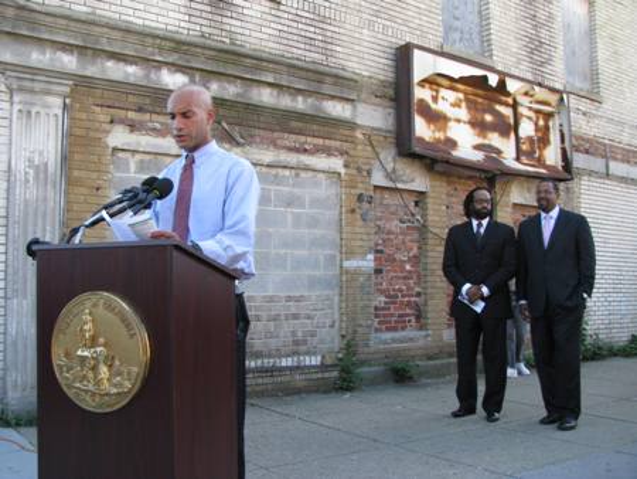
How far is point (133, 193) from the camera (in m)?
2.652
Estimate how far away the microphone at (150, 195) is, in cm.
261.5
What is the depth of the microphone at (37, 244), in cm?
255.3
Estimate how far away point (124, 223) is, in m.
2.545
